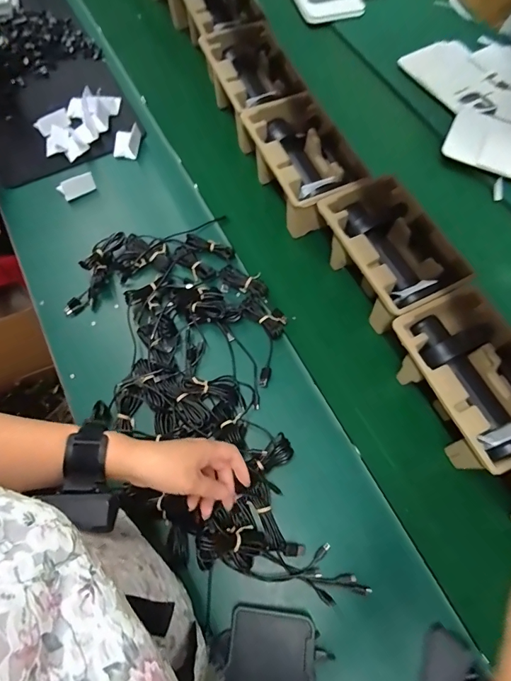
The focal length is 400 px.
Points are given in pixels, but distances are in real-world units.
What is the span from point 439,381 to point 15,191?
0.825 m

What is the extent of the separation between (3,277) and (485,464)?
3.831 ft

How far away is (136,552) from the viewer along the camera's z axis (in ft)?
1.240

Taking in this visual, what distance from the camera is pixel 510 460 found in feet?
1.604

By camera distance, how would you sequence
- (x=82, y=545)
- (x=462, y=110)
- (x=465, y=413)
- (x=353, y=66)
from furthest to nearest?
(x=353, y=66), (x=462, y=110), (x=465, y=413), (x=82, y=545)

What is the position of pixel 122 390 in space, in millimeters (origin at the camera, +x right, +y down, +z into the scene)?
(-195, 73, 590)

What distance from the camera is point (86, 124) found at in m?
0.809

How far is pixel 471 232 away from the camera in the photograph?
30.59 inches

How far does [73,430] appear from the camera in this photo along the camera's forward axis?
1.213ft

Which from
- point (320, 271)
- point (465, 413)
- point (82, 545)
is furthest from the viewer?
point (320, 271)

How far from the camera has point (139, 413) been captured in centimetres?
60.5

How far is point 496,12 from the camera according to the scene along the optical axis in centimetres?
152.9

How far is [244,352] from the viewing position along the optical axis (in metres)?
0.643

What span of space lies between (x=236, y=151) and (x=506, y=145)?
0.546 metres

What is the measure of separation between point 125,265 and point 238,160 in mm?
356

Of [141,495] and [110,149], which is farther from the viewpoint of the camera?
[110,149]

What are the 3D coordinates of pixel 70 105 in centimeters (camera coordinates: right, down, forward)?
(-38.4, -48.7, 83.2)

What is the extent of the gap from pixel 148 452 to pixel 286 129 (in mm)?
613

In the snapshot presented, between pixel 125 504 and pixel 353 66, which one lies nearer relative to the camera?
pixel 125 504

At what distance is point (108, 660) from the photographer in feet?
0.678

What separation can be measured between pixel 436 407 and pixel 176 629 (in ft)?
1.484

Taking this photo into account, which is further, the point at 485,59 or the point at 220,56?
the point at 485,59

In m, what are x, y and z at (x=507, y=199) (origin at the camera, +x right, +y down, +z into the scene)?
(0.480, -0.267, 0.762)
